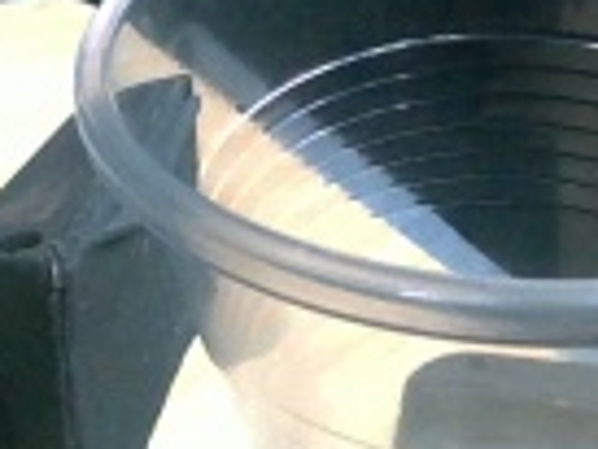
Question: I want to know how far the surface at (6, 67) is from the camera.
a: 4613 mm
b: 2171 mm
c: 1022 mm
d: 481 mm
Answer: d

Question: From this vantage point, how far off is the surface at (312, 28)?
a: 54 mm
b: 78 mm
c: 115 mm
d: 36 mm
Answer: c

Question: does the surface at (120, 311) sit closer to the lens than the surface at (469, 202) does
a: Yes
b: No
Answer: a

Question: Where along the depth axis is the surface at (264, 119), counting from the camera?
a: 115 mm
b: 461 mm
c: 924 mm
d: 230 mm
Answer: a

